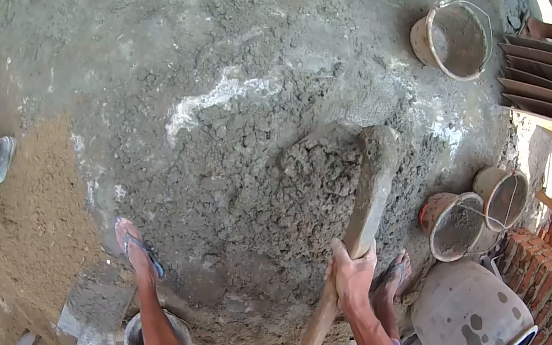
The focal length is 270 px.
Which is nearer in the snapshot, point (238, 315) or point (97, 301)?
point (97, 301)

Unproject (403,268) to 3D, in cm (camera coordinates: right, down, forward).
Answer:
(46.9, 33.5, 85.8)

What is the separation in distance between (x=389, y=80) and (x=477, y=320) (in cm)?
78.2

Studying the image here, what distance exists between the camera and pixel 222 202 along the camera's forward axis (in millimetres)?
700

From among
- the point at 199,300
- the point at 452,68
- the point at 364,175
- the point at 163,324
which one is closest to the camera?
the point at 364,175

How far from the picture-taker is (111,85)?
64.1cm

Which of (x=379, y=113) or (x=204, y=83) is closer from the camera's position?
(x=204, y=83)

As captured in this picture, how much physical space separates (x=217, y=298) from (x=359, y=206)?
67.5cm

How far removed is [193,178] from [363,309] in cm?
50.5

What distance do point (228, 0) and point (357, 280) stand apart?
2.362 ft

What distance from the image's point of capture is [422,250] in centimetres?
88.7

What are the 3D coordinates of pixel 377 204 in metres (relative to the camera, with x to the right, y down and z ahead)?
(0.177, 0.053, 0.444)

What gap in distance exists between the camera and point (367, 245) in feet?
1.465

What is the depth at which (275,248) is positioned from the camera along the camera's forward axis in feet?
2.430

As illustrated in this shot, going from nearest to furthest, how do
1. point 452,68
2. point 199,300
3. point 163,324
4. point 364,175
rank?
point 364,175 → point 163,324 → point 452,68 → point 199,300

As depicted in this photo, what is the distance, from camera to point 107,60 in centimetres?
62.1

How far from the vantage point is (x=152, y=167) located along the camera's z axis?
0.658 m

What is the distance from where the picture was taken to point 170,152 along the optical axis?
0.669 m

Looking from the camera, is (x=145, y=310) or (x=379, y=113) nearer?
(x=145, y=310)

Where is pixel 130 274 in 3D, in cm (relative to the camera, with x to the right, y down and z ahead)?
(-49.8, 33.9, 77.7)

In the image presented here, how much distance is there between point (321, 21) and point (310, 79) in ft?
0.597

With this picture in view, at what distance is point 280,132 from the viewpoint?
2.161ft

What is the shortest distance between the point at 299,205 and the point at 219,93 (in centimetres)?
34.3
